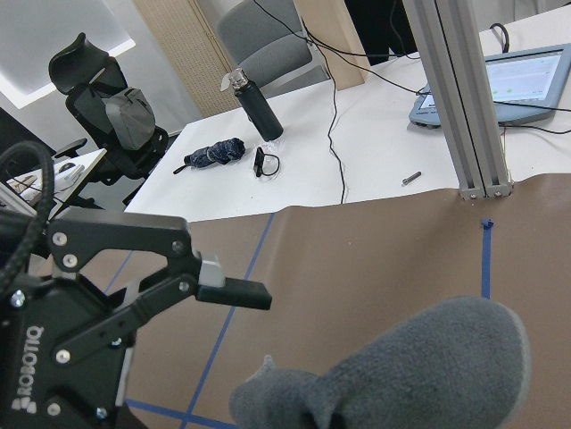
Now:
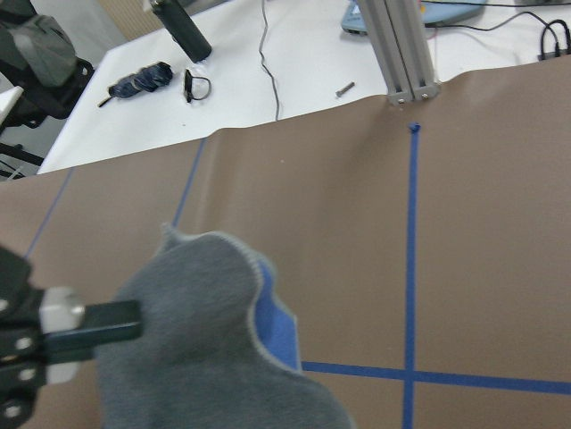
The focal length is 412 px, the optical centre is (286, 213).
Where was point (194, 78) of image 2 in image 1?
[265, 155]
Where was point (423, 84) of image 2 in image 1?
[496, 182]
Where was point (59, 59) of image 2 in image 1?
[140, 126]
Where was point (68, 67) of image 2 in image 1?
[146, 134]
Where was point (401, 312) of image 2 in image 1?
hidden
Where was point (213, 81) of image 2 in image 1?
[282, 160]
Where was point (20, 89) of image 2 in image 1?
[103, 151]
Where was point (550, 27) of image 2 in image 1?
out of view
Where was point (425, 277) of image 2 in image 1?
hidden
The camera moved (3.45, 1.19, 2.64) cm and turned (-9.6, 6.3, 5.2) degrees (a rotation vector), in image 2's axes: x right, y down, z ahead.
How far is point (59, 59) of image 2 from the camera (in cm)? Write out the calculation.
Same point in image 1: (140, 126)
Lens distortion: small
Without the rotation = (140, 126) rotated by (9.6, -6.3, -5.2) degrees = (66, 62)
Disparity in x = 66 - 59 = 7 px, too small to triangulate
Depth by eye ≈ 237.7 cm
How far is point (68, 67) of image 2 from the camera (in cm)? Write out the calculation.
Same point in image 1: (146, 134)
Lens distortion: small
Without the rotation = (146, 134) rotated by (9.6, -6.3, -5.2) degrees = (75, 70)
Disparity in x = 75 - 68 = 7 px, too small to triangulate
Depth by eye ≈ 245.5 cm
